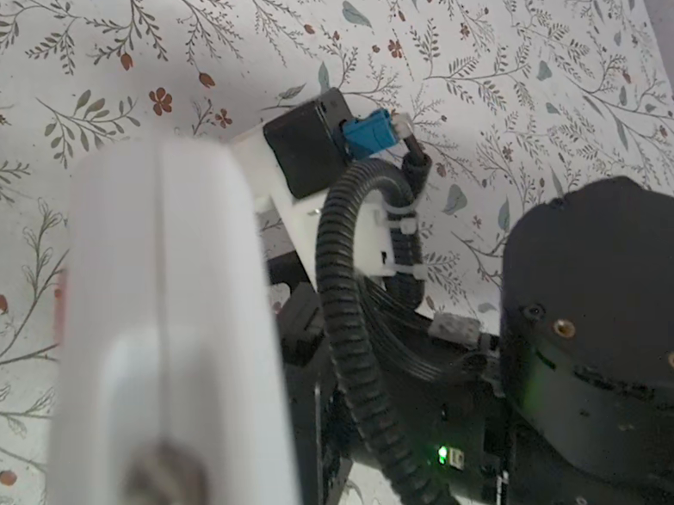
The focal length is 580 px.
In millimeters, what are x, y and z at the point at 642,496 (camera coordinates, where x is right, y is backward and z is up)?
(84, -217, -64)

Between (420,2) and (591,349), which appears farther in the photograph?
(420,2)

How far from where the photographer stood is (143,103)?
325mm

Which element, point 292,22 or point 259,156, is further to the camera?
point 292,22

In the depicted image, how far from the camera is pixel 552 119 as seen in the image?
2.092 ft

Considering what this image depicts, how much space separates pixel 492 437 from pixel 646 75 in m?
0.709

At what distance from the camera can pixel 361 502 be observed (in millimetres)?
387

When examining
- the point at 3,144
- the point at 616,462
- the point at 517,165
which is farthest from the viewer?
the point at 517,165

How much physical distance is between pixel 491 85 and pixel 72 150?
415 mm

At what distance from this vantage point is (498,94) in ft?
1.917

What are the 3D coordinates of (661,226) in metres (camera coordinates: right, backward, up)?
(0.081, -0.181, 0.009)

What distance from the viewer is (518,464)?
0.228 meters

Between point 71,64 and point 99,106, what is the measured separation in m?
0.028

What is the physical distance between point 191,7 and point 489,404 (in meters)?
0.278

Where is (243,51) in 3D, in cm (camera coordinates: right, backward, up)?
(-6.5, -38.4, 13.0)

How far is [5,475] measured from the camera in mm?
250

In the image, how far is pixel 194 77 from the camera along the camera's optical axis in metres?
0.354

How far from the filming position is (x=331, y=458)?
0.243 meters

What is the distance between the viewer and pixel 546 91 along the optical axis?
2.102 ft

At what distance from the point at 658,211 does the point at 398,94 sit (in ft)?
1.073

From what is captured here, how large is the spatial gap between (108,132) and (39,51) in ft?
0.190

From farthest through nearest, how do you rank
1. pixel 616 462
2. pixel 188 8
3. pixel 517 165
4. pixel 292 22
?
pixel 517 165, pixel 292 22, pixel 188 8, pixel 616 462

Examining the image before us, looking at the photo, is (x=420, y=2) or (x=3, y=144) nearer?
(x=3, y=144)
